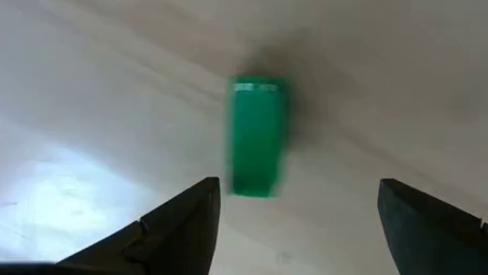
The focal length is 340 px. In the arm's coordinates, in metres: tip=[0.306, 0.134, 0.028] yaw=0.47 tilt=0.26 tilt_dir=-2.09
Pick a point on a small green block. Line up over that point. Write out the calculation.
Small green block: at (258, 94)
Going straight down, the gripper lands at: (319, 155)
Gap right in the picture ≈ -0.019 m
Gap up in the picture ≈ 0.030 m
Picture right, in the arm's axes = (cos(yaw), sin(yaw)) = (cos(0.47), sin(0.47)) = (0.892, 0.453)
Picture up, in the arm's axes = (-sin(yaw), cos(yaw)) = (-0.453, 0.892)
Move = gap right · picture right + gap up · picture up = -0.019 · (0.892, 0.453) + 0.030 · (-0.453, 0.892) = (-0.031, 0.018) m
New position = tip + move = (0.306, 0.134) + (-0.031, 0.018) = (0.275, 0.152) m
Distance to move = √((-0.031)² + 0.018²) = 0.036 m
Lined up already (within 0.02 m)? 0.036 ≥ 0.02, so no
